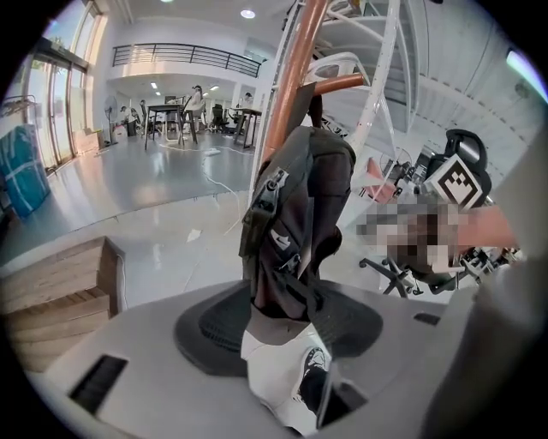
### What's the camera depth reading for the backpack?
The backpack sits about 9.8 cm away.

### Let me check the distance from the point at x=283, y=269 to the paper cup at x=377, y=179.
There isn't a paper cup in this view.

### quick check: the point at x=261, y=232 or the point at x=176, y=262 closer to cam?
The point at x=261, y=232 sits closer.

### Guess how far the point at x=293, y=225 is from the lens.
Looks like 9.9 cm.

